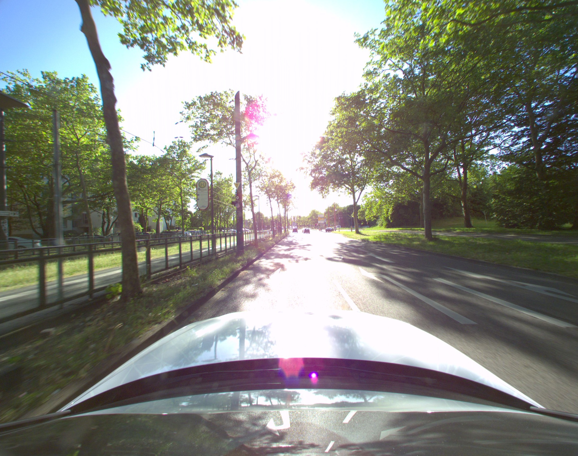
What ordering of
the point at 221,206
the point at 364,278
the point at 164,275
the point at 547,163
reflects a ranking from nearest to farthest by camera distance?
the point at 164,275
the point at 364,278
the point at 547,163
the point at 221,206

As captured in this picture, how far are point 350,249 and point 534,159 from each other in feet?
57.0

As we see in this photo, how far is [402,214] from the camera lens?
138ft

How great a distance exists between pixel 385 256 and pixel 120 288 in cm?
1050

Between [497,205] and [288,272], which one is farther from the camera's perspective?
[497,205]

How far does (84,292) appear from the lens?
396 cm

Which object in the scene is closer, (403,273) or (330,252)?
(403,273)

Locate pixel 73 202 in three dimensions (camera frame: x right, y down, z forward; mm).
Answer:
(-22286, -2453, 21909)

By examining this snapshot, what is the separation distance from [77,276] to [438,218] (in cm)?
4640

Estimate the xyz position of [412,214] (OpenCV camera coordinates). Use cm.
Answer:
(2215, -225, 4005)

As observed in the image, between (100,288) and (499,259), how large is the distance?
12267 mm

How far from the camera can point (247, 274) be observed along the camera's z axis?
732 cm

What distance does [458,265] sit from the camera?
828cm

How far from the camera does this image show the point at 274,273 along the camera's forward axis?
7307 mm

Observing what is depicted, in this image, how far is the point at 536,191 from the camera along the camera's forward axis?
17.4 metres

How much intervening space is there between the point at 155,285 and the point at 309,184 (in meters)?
33.1

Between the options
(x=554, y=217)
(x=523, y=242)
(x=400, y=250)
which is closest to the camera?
(x=523, y=242)

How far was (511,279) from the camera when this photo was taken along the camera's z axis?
19.8 feet

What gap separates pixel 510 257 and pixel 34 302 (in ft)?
43.0

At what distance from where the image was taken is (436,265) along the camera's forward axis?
8288 mm

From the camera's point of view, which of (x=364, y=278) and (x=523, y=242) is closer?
(x=364, y=278)

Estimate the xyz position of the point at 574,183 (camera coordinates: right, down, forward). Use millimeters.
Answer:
(19651, -2979, 15099)

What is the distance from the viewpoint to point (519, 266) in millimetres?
7077
